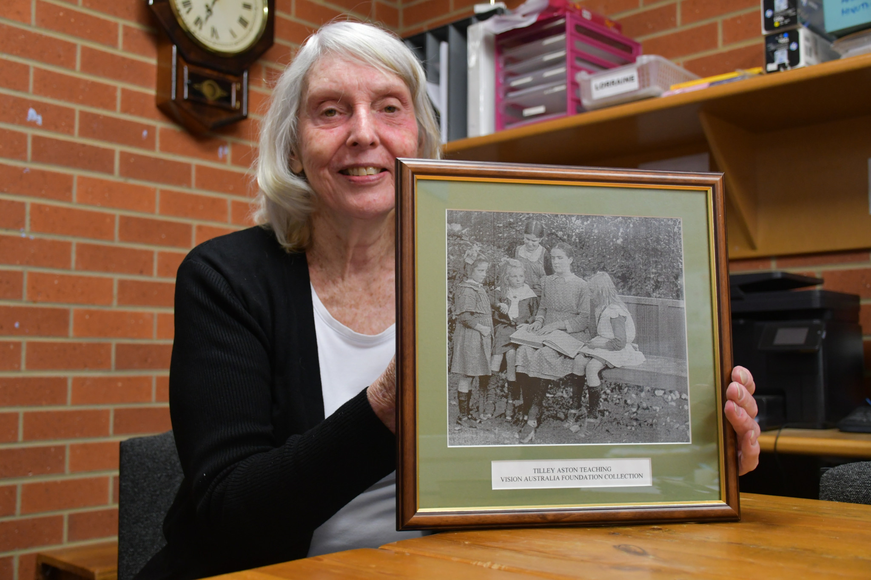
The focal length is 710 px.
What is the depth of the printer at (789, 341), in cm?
156.8
